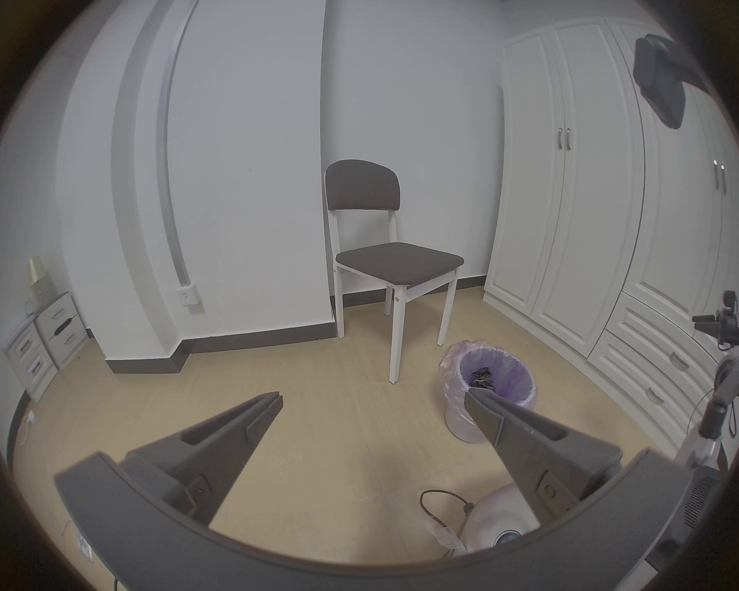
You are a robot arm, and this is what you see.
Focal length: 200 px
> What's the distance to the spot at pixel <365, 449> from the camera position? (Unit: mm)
500
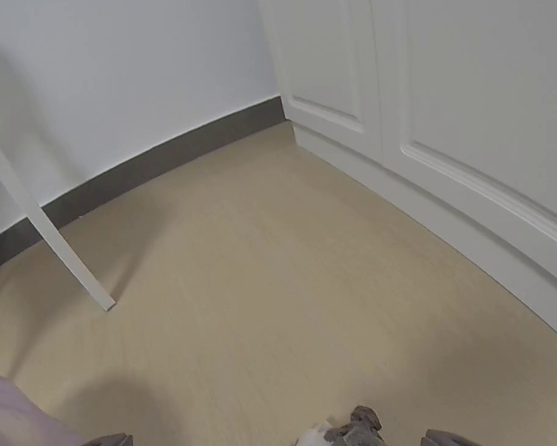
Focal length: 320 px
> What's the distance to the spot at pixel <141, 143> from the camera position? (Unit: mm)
921
